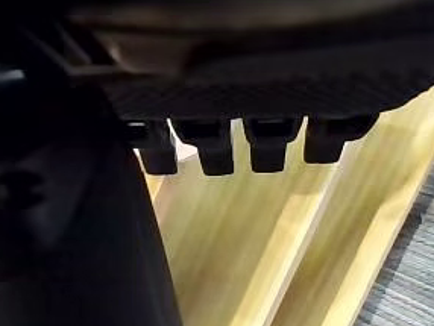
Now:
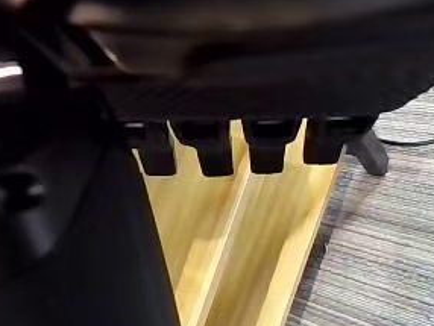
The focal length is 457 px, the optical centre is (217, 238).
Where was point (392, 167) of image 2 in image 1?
out of view
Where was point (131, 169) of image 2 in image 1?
on the gripper
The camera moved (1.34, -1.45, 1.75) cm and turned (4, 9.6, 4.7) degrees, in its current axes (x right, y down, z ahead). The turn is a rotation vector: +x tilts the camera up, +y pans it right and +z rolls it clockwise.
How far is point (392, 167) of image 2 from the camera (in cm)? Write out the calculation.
Match in image 1: out of view, so can't triangulate
Depth ≈ 58.6 cm
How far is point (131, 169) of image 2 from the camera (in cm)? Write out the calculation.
Match in image 1: it moves with the camera, so can't triangulate
Depth ≈ 6.4 cm
